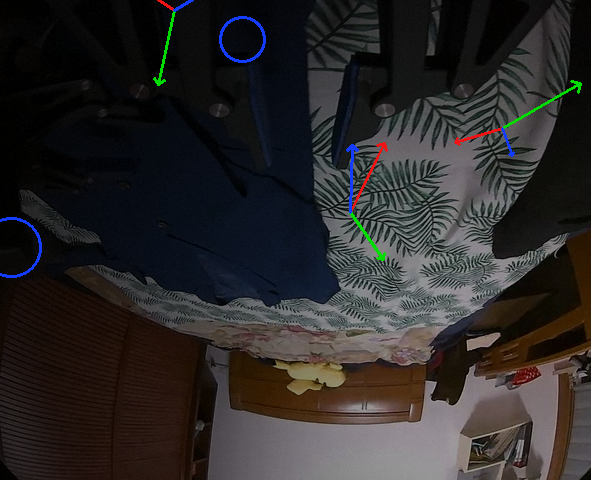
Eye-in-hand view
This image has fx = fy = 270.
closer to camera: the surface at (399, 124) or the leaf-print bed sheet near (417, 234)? surface at (399, 124)
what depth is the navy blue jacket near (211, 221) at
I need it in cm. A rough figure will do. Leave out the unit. 36
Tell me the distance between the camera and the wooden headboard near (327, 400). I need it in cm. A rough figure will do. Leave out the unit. 164
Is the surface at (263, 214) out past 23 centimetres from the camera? Yes.
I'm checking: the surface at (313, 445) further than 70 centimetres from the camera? Yes.
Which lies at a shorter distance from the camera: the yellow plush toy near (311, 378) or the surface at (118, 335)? surface at (118, 335)
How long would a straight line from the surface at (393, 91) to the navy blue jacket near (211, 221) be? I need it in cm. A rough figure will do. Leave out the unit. 33
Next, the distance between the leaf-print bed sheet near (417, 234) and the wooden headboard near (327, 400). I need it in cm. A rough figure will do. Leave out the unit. 175
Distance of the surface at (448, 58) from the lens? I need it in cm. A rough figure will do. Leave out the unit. 5
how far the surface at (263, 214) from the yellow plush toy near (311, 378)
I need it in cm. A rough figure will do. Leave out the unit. 160
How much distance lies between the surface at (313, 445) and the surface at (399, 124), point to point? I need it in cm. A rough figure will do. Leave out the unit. 214
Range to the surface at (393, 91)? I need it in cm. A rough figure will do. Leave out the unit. 6
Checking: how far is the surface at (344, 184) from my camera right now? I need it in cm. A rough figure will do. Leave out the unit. 28
